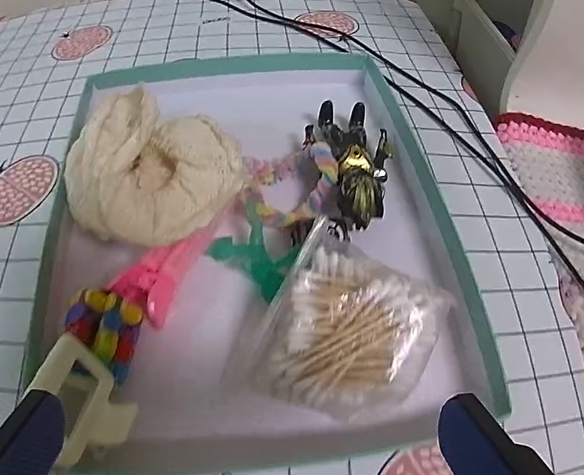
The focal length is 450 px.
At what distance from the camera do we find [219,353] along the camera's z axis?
22.7 cm

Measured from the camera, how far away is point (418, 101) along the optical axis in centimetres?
36.4

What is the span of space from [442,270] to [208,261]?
0.139 m

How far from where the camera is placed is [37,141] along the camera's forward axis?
0.322 metres

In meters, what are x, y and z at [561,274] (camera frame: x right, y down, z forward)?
(0.190, 0.023, 0.277)

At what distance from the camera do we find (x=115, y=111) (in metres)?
0.221

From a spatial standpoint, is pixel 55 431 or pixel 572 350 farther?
pixel 572 350

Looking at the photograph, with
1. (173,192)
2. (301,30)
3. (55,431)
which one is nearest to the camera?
(55,431)

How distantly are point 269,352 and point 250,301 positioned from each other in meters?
0.048

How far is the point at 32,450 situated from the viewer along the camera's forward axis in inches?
3.04

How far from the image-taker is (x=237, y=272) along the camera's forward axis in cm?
25.7

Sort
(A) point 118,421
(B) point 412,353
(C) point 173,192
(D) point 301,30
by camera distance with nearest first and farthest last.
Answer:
(A) point 118,421 → (B) point 412,353 → (C) point 173,192 → (D) point 301,30

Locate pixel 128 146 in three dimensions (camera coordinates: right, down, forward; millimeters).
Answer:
(-84, -48, 220)

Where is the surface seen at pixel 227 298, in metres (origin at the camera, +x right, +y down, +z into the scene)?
(-0.035, 0.034, 0.246)

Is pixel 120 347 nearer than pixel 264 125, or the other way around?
pixel 120 347

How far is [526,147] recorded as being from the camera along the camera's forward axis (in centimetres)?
35.1

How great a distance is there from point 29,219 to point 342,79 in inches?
10.62

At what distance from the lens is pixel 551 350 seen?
0.240 meters

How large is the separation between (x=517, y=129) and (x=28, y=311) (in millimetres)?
399

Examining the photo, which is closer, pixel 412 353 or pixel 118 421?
pixel 118 421

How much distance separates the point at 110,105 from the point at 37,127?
0.167 metres

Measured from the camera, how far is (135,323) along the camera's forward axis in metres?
0.213
